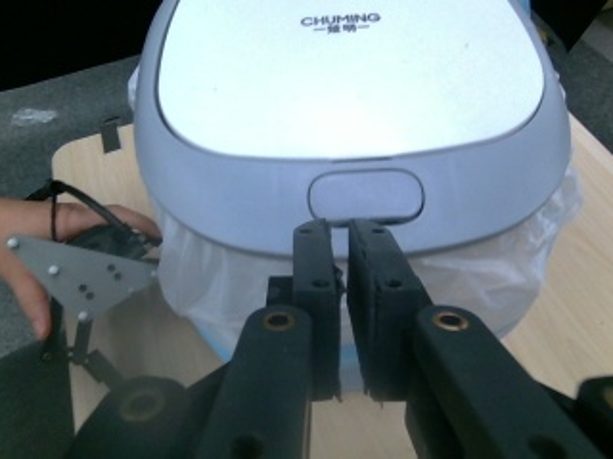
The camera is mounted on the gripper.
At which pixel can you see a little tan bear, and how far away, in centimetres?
I'd need a view that shows the little tan bear, and this one doesn't.
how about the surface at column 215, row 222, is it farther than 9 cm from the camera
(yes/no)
Yes
